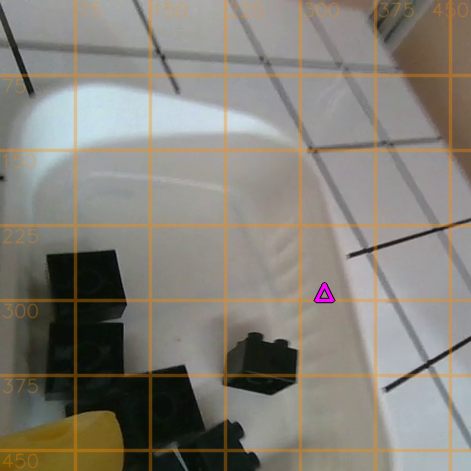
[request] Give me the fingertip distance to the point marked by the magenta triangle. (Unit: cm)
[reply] The Euclidean distance from the gripper fingertips to the point marked by the magenta triangle is 16.8 cm.
